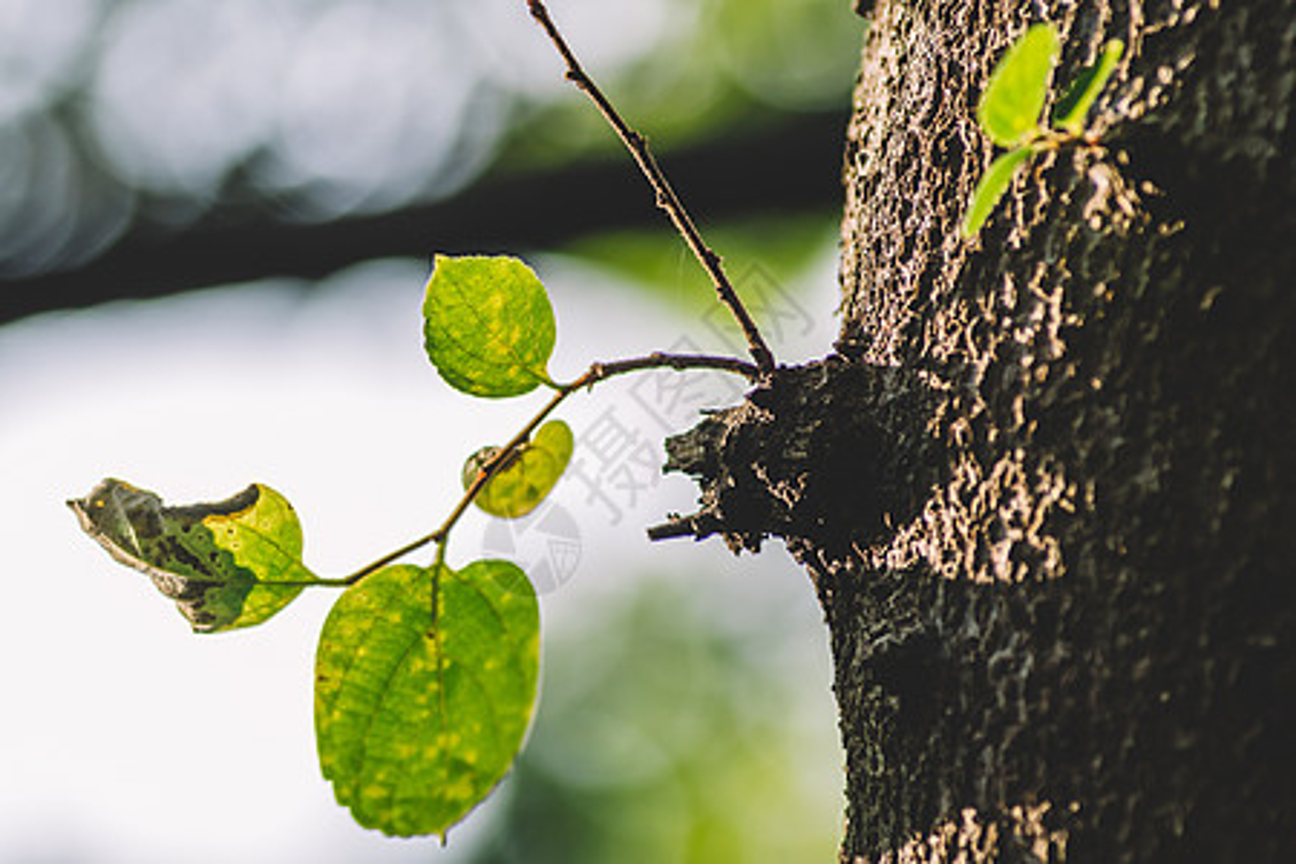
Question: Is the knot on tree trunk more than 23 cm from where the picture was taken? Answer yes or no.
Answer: Yes

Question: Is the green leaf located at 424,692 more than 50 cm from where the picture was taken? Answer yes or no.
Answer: No

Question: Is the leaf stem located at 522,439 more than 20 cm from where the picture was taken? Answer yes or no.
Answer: Yes

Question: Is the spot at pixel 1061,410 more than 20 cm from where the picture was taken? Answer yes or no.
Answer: Yes

